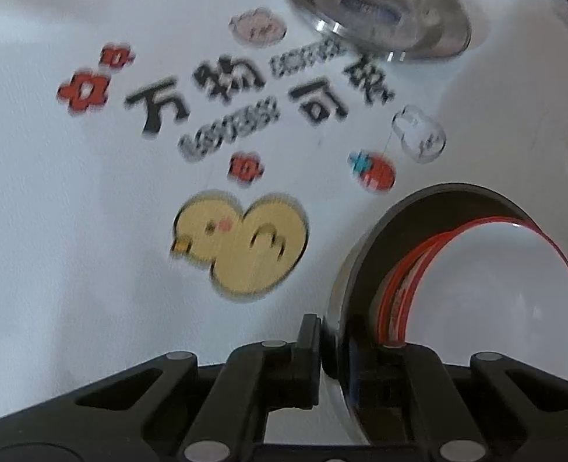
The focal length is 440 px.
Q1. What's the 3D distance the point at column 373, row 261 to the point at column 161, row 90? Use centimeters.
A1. 16.4 centimeters.

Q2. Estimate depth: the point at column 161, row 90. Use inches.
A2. 9.3 inches.

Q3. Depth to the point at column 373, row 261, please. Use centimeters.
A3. 14.9 centimeters.

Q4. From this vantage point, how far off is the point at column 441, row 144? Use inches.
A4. 11.3 inches.

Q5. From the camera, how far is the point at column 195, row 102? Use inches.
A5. 9.5 inches.

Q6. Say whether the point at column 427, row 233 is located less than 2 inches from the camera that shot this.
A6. No.

